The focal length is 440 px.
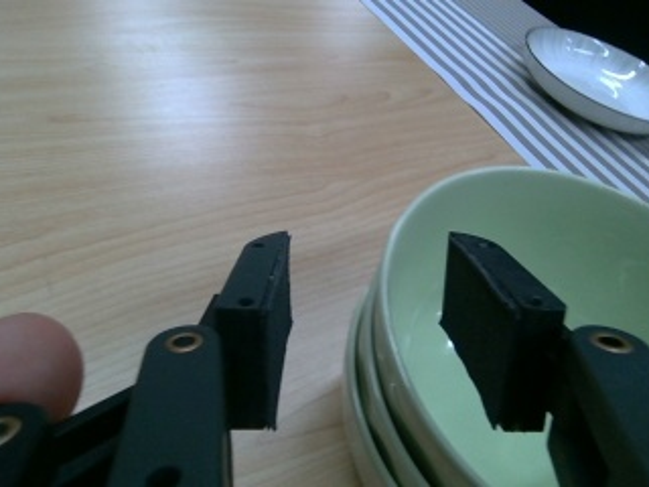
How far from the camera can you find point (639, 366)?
6.2 centimetres

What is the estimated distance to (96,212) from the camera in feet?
0.766

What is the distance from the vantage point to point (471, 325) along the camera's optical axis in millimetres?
89

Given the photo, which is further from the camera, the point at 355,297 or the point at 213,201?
the point at 213,201

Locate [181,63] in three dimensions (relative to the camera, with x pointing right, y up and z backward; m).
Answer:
(-0.110, 0.139, -0.340)

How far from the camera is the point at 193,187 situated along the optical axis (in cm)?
26.0

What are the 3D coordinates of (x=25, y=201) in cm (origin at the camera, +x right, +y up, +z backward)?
(-15.4, 2.1, -22.8)

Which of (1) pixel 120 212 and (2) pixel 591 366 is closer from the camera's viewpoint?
(2) pixel 591 366

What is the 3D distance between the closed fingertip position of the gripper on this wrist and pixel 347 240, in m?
0.148

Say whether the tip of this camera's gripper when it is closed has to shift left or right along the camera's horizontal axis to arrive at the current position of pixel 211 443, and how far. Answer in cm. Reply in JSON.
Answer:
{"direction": "left", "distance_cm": 2.4}

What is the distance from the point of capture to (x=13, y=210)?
22.3 cm

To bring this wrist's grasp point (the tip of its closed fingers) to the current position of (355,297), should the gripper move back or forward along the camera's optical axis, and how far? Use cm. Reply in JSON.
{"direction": "forward", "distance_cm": 12.2}

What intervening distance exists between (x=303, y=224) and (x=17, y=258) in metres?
0.143

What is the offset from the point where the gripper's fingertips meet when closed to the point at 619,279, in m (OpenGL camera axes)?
(0.113, -0.007, -0.068)

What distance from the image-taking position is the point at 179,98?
31.2cm

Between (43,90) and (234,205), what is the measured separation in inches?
6.03

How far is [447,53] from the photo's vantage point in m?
0.462

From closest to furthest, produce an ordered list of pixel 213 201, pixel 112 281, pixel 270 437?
1. pixel 270 437
2. pixel 112 281
3. pixel 213 201

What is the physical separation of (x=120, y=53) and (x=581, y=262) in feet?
1.103

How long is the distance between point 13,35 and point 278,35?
20.6cm

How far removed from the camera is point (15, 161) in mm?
243

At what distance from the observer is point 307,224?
26.2 cm

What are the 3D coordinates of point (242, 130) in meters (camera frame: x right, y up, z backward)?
(-0.057, 0.078, -0.304)

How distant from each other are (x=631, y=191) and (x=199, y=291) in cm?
36.4

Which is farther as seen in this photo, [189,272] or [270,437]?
[189,272]

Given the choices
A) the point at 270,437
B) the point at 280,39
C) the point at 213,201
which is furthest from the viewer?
the point at 280,39

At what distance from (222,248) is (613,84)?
1.644 feet
